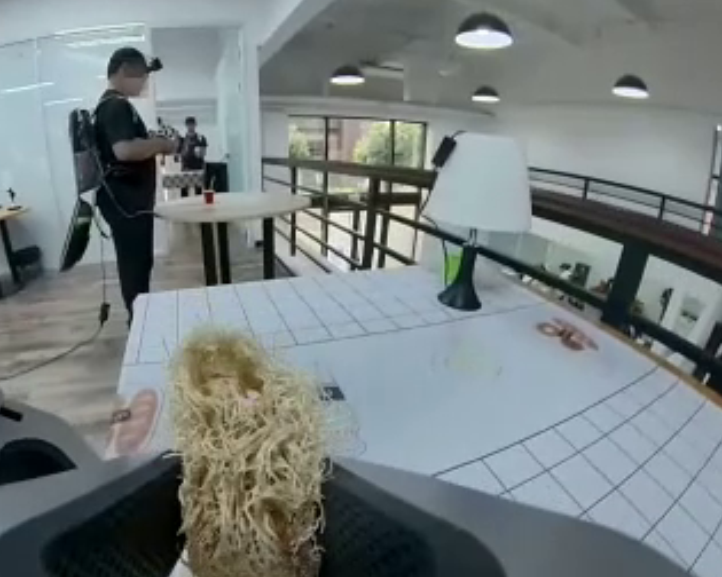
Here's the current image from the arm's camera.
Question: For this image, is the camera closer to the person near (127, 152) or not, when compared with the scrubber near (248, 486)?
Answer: no

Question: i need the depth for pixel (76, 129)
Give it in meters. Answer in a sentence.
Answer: The distance between the lens and pixel (76, 129) is 1.214 m.

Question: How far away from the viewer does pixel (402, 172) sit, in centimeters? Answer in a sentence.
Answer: The range from the camera to pixel (402, 172) is 161.3 cm.

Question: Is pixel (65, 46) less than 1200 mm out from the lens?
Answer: no

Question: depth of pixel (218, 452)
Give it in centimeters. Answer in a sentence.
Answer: Along the camera's viewing axis, pixel (218, 452) is 8.8 cm out.

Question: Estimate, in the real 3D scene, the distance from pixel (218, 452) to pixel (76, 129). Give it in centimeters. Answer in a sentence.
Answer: Pixel (218, 452) and pixel (76, 129) sit about 191.1 cm from each other.

